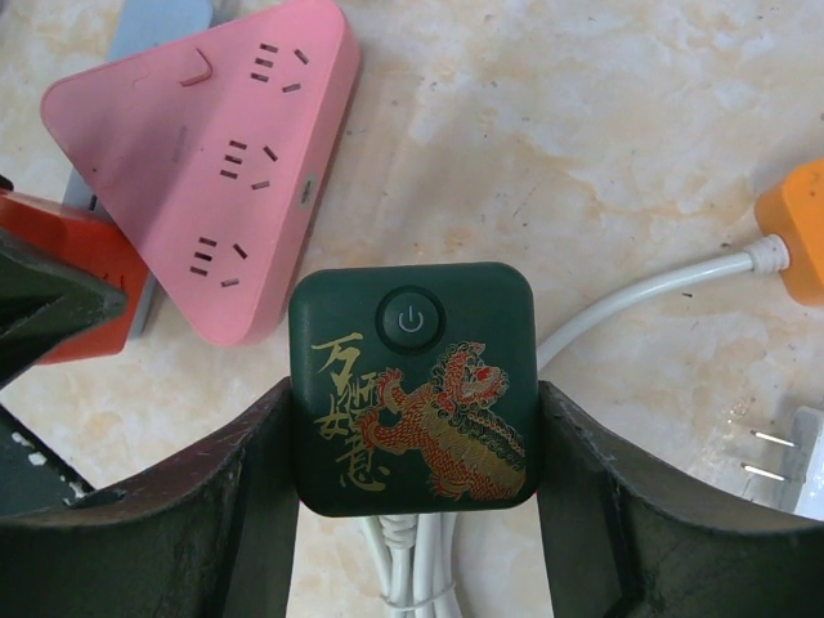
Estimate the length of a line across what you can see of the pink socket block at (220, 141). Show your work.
True size ≈ 12.3 cm
Endpoints: (185, 38), (281, 316)
Apparent size = √((281 - 185)² + (316 - 38)²) = 294 px
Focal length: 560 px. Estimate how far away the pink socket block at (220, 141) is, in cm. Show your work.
Depth = focal length × true size / apparent size = 560 × 12.3 / 294 = 23.4 cm
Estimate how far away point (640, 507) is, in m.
0.070
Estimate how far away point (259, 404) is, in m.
0.116
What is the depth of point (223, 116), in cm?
23.1
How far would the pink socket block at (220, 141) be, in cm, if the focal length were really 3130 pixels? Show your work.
Depth = focal length × true size / apparent size = 3130 × 12.3 / 294 = 130.9 cm
